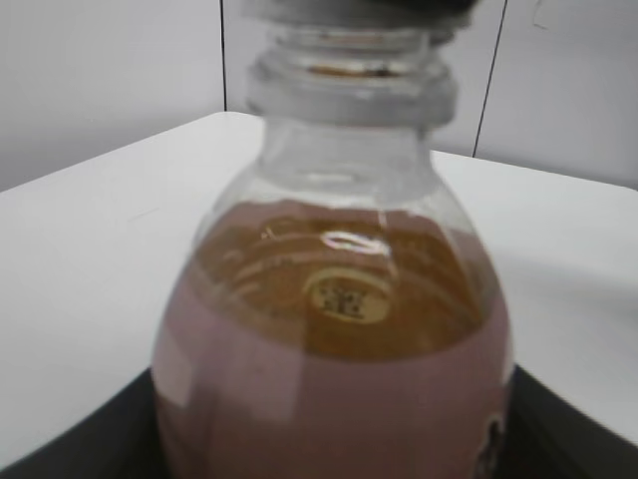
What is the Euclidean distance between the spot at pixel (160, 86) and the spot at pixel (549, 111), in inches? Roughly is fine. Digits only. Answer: 18
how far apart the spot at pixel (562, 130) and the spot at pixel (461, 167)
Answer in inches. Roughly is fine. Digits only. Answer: 4
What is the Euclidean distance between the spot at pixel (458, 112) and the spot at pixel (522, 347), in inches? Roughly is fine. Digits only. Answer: 14
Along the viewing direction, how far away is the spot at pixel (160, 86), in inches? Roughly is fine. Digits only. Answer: 25
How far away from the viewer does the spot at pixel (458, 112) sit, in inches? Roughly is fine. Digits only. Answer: 22
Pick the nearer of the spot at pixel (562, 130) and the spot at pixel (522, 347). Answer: spot at pixel (522, 347)
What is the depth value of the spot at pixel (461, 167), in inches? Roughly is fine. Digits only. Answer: 21
